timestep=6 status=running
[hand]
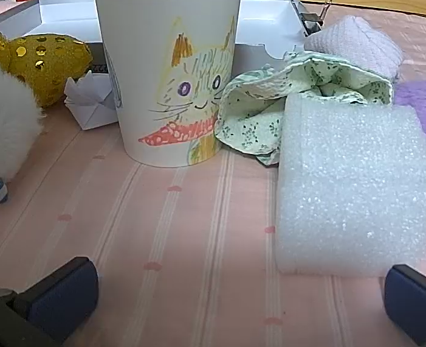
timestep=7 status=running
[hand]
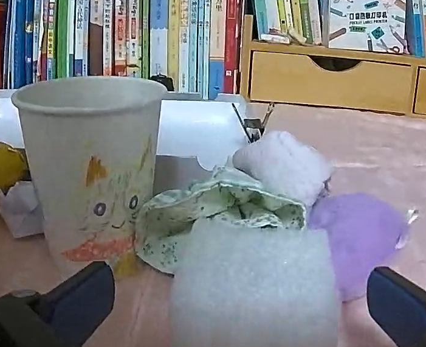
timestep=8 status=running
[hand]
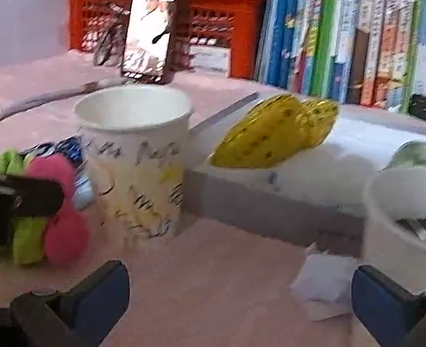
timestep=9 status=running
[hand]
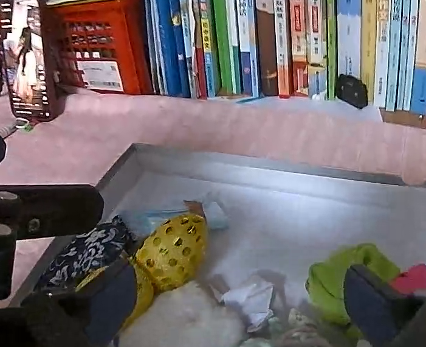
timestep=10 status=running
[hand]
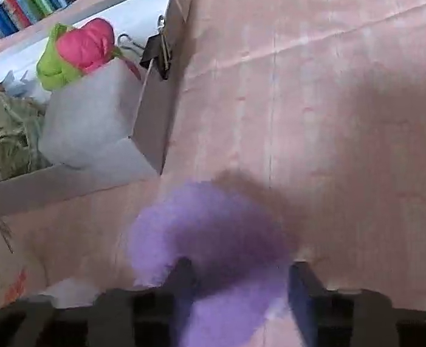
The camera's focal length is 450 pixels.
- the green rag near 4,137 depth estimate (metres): 0.27
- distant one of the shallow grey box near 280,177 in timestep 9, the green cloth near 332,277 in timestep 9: shallow grey box
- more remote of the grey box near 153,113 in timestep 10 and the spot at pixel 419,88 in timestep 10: grey box near 153,113 in timestep 10
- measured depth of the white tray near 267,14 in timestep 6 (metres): 0.48
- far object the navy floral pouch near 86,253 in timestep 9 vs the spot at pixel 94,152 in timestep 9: spot at pixel 94,152 in timestep 9
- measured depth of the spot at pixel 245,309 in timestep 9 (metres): 0.27
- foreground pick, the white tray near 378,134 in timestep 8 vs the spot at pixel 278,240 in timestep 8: spot at pixel 278,240 in timestep 8
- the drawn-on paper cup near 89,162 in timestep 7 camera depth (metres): 0.19
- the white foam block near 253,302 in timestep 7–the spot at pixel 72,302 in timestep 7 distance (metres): 0.05
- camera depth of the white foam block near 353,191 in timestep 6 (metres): 0.14
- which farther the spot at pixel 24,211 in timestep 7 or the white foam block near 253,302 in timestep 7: spot at pixel 24,211 in timestep 7
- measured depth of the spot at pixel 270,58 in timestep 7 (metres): 0.61
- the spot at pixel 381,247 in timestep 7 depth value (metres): 0.20
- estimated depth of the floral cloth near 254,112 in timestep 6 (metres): 0.22
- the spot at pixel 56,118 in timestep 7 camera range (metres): 0.18
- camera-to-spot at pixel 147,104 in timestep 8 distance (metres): 0.30
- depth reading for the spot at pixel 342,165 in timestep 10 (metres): 0.22
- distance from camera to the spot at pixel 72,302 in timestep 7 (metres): 0.11
